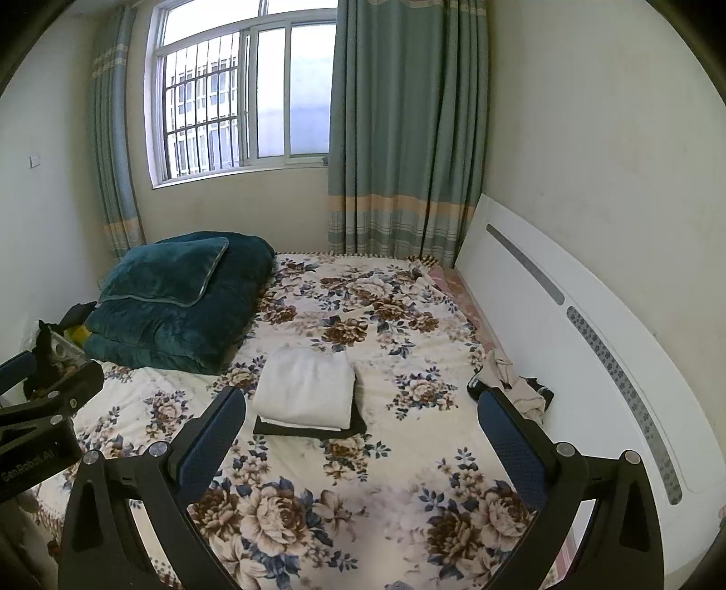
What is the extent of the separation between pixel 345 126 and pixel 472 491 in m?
1.61

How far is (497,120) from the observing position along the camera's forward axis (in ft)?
3.70

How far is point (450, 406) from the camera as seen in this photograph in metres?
0.79

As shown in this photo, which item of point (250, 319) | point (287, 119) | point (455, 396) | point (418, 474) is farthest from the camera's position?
point (287, 119)

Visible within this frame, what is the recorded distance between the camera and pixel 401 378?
87.5cm

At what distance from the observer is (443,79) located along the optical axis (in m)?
1.07

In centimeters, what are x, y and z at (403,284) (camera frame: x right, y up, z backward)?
(19.3, 10.9, -130.8)

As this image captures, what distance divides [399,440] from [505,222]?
103.6 centimetres

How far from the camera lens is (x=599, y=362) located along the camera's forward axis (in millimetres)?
543

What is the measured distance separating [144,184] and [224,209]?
746 mm

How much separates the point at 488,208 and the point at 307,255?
3.333 ft

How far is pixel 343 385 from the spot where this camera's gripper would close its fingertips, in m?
0.63

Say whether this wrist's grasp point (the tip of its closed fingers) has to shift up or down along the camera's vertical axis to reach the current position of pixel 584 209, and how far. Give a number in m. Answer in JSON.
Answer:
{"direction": "up", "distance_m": 0.353}

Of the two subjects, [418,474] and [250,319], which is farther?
[250,319]

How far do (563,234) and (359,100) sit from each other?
114.8cm

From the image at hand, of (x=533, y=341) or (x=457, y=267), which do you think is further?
(x=457, y=267)

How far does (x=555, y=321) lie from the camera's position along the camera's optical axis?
75.6 cm

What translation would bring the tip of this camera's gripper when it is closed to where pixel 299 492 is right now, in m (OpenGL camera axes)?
(-0.154, -0.411, -0.427)

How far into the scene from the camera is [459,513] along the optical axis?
517mm

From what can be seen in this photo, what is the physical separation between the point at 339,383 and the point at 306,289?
0.61 metres

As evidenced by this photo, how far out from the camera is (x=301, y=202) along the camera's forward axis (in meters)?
1.58

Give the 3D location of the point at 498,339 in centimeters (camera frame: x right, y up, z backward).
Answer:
(57.1, -13.2, -106.8)

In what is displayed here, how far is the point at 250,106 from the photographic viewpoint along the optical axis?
51.71 inches

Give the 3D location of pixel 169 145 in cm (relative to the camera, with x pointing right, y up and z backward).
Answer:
(-147.9, 124.5, -148.3)

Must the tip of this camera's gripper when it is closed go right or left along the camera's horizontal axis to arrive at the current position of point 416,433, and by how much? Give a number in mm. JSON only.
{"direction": "right", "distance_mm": 149}

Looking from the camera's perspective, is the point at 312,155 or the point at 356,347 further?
the point at 312,155

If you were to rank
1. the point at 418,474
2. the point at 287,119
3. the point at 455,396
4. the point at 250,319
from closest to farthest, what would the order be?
the point at 418,474 → the point at 455,396 → the point at 250,319 → the point at 287,119
